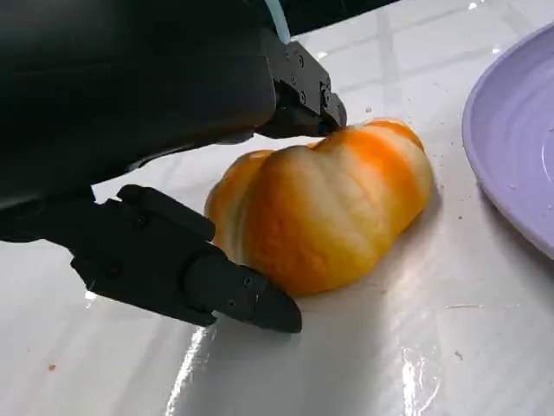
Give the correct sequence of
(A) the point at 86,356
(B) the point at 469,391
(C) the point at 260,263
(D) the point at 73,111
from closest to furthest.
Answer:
(D) the point at 73,111 → (B) the point at 469,391 → (C) the point at 260,263 → (A) the point at 86,356

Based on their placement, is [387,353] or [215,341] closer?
[387,353]

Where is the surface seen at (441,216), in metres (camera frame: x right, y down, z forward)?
(0.069, 0.003, 0.148)

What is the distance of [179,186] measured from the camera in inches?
10.19

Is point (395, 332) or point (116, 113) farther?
point (395, 332)

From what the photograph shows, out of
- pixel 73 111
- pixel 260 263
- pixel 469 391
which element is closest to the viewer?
pixel 73 111

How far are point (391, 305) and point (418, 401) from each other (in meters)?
0.033

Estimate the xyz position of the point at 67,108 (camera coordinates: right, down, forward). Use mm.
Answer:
(-35, -17, 56)

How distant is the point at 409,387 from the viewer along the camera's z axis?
106mm

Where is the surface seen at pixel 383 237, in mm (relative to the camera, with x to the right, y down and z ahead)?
(39, 11, 131)

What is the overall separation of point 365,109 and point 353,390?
0.588 ft

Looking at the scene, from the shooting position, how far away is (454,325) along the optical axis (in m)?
0.114

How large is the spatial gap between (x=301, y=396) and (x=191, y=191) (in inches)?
6.58

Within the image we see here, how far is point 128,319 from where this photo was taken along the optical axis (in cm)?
17.7

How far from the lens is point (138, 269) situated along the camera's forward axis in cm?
8.5

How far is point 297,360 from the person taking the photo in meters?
0.127

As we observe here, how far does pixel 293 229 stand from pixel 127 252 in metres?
0.057

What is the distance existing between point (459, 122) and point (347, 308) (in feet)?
0.410

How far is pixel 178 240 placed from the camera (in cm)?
9.2

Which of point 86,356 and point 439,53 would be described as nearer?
point 86,356

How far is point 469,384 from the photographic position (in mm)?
100

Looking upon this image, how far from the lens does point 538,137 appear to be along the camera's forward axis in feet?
0.473
